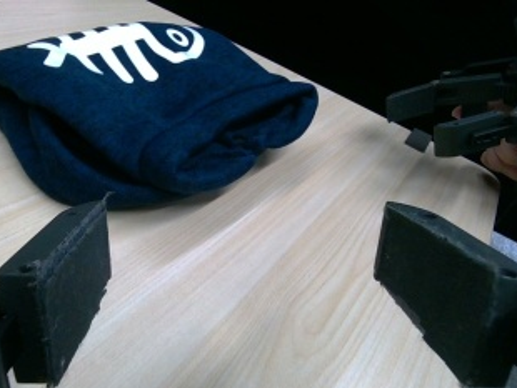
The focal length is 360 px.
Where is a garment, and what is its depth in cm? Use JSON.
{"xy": [134, 107], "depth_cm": 22.1}
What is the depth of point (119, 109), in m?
0.21
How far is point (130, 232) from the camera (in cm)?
20.0
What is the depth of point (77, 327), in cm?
7.8
